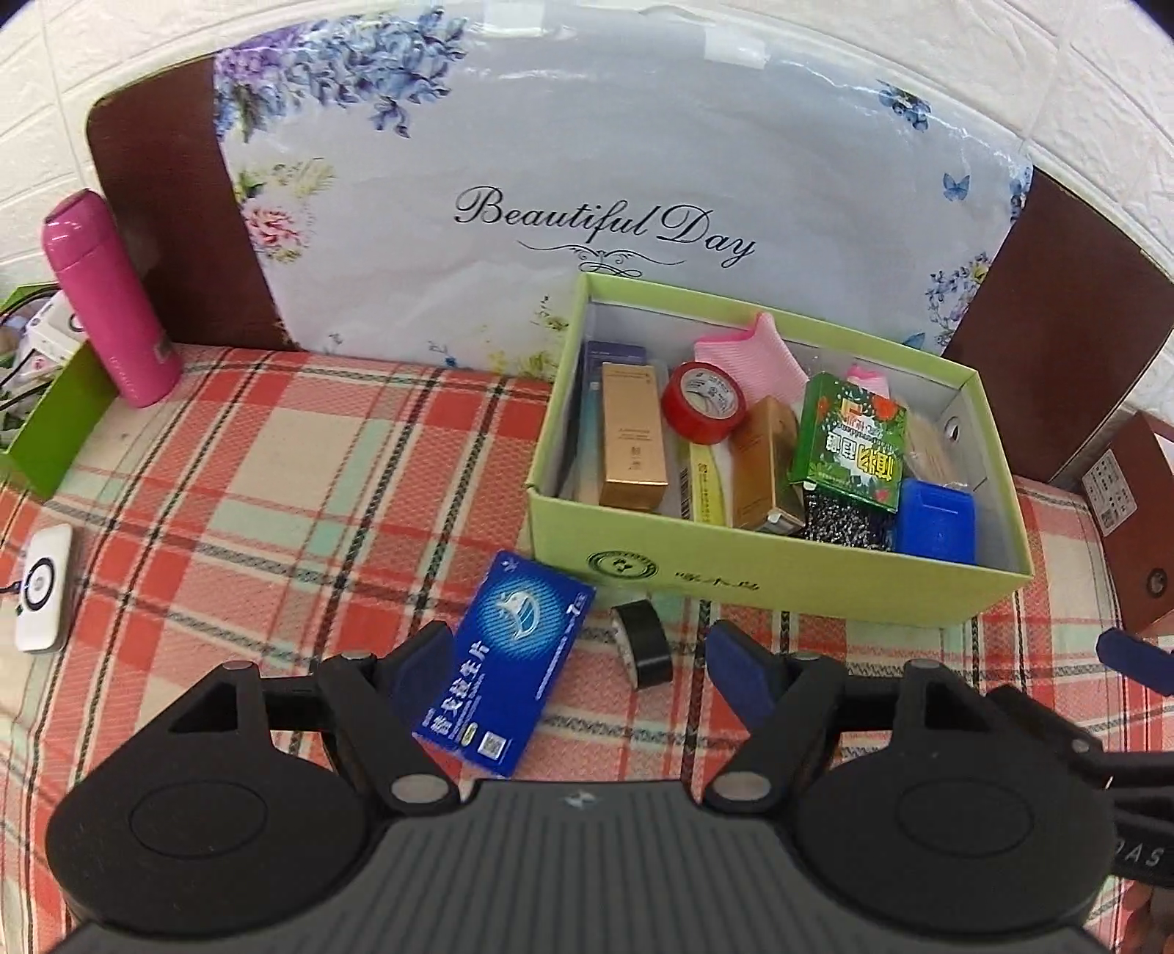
**If I'm looking through this camera, how far away is the red tape roll at pixel (x=703, y=402) (cm)? No need to be exact.**
30

**Before I do anything, I need to know how wide the red tape roll at pixel (x=703, y=402) is. [cm] No need to be exact.**
5

**How far does the camera sit from the flowered board (cm)? No need to be exact.**
26

**What size is the black tape roll at pixel (x=637, y=630) along its longest edge (cm)? No need to be exact.**
4

**Exceeds 4.5 cm in width: the black tape roll at pixel (x=637, y=630)?**
no

